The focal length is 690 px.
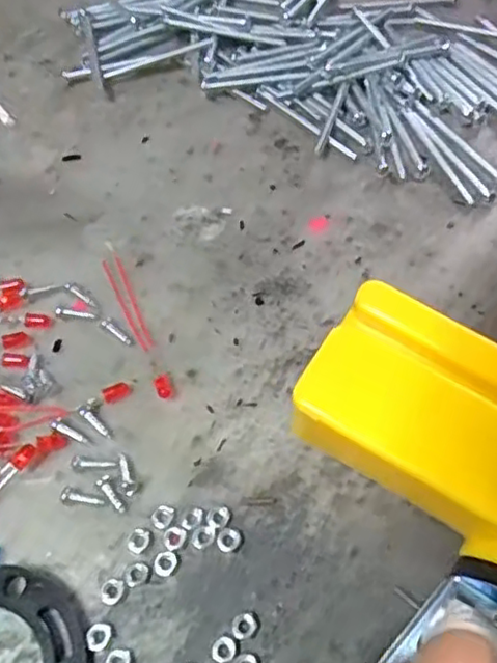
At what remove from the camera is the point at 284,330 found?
245 mm

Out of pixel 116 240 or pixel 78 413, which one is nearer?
pixel 78 413

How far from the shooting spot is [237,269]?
260 mm

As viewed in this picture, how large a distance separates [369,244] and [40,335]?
126mm

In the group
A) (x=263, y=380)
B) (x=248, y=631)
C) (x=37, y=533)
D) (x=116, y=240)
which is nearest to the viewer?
(x=248, y=631)

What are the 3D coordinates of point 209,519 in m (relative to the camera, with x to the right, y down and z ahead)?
(-0.012, 0.057, 0.210)

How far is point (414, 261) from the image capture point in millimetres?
257

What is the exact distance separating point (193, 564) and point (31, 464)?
0.06m

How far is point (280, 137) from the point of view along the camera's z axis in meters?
0.29

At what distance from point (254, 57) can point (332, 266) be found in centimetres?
11.7

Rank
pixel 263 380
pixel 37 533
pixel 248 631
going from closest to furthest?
pixel 248 631, pixel 37 533, pixel 263 380

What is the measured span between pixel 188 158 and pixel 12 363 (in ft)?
0.36

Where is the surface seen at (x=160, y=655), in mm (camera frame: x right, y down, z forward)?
(-24, 90, 194)

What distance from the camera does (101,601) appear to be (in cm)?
20.2

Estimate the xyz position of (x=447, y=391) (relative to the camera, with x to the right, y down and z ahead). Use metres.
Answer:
(0.049, 0.015, 0.169)

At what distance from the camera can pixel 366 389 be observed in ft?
0.56

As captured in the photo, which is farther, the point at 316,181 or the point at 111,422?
the point at 316,181

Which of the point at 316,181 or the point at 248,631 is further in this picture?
the point at 316,181

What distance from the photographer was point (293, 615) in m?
0.20

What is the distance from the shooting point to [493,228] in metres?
0.26

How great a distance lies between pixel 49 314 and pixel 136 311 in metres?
0.03

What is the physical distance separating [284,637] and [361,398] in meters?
0.07

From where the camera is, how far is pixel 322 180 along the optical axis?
0.919 feet
